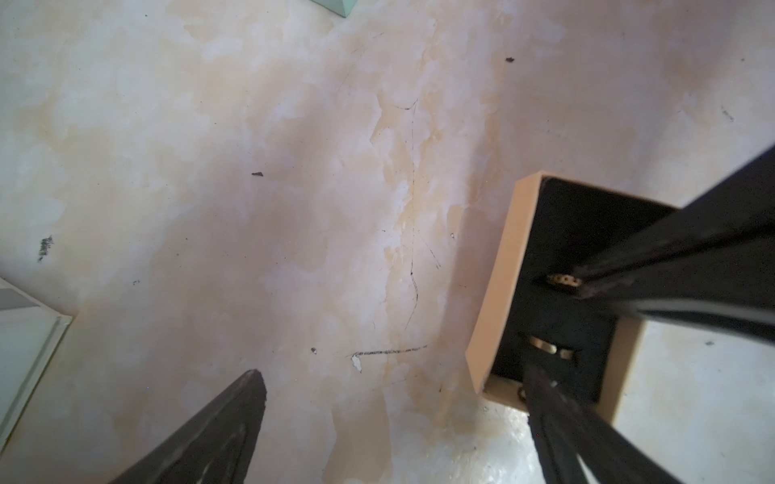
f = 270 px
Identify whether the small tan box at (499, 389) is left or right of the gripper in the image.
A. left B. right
B.

